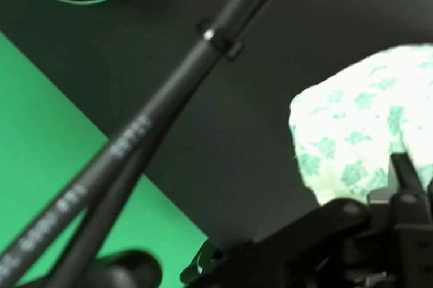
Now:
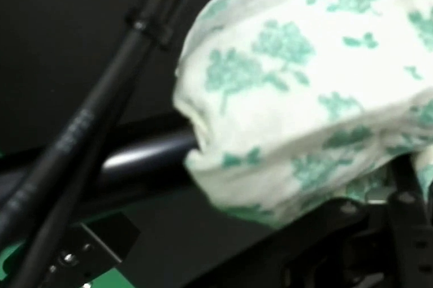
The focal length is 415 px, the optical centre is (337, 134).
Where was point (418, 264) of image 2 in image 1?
on the gripper
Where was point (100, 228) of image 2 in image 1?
hidden
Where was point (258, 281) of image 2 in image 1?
on the gripper
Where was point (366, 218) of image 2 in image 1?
on the gripper
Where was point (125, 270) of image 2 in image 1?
out of view
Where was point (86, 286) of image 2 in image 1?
out of view
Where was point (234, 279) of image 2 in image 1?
on the gripper
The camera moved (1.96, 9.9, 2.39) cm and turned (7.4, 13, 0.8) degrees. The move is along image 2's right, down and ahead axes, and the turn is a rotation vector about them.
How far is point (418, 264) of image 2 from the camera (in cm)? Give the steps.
Match in image 1: it moves with the camera, so can't triangulate
Depth by eye ≈ 9.0 cm
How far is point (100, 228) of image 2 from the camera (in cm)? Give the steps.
Match in image 1: hidden, so can't triangulate
Depth by eye ≈ 28.7 cm
